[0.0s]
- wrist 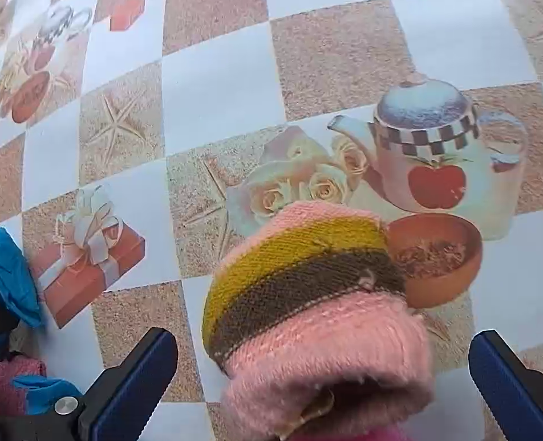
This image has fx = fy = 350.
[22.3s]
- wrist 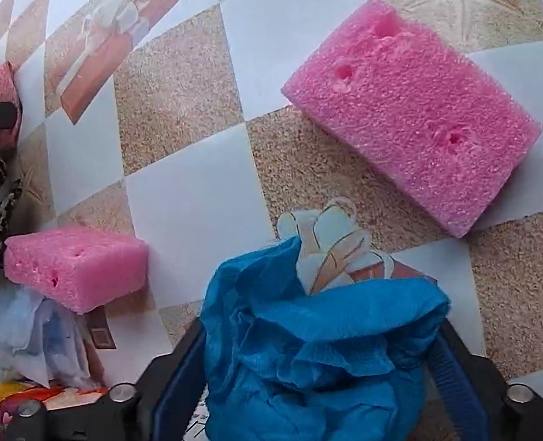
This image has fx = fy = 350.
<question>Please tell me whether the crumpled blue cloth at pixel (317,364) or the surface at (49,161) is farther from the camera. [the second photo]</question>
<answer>the surface at (49,161)</answer>
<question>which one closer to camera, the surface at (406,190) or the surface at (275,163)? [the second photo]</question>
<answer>the surface at (406,190)</answer>
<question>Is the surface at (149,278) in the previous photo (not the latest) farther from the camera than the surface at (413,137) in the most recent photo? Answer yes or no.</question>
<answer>yes</answer>
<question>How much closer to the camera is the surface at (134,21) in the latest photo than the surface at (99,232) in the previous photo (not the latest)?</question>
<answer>0.031 m</answer>
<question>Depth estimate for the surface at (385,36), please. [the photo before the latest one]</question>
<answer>~0.155 m</answer>
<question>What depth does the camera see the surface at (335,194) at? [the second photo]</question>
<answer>~0.123 m</answer>
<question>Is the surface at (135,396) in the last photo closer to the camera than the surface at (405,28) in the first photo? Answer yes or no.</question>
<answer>yes</answer>
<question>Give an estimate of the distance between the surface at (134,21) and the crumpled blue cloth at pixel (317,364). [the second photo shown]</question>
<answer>~0.180 m</answer>
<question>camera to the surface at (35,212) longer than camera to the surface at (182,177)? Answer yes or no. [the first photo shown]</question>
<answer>yes</answer>
